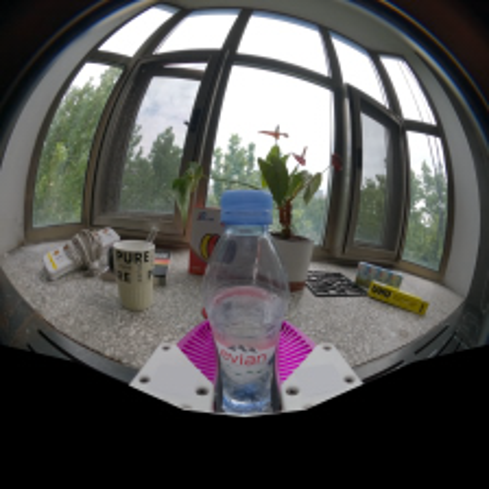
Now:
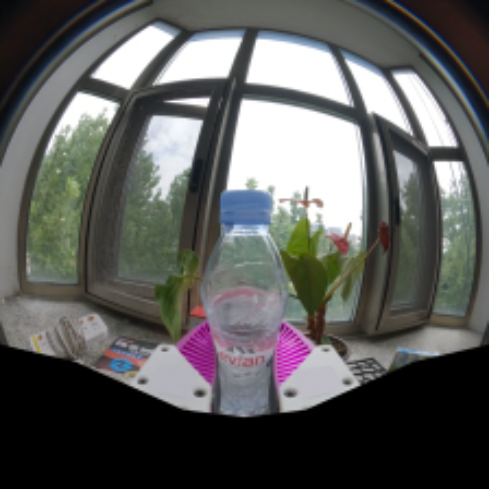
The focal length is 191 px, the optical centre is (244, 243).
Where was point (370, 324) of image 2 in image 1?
[337, 250]
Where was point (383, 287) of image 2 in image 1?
[345, 216]
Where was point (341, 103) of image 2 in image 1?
[321, 74]
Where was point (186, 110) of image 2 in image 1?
[185, 72]
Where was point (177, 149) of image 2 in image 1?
[178, 102]
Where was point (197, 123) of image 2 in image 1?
[195, 83]
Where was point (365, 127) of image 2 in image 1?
[338, 94]
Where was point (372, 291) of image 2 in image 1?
[337, 221]
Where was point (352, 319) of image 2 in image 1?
[321, 244]
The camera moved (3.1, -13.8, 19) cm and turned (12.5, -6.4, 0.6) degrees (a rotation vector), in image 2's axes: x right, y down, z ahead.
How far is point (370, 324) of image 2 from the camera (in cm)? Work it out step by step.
In image 1: (337, 250)
Lens distortion: too large to triangulate
Depth by eye ≈ 64.4 cm
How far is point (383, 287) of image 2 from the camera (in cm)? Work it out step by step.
In image 1: (345, 216)
Lens distortion: too large to triangulate
Depth by eye ≈ 62.0 cm
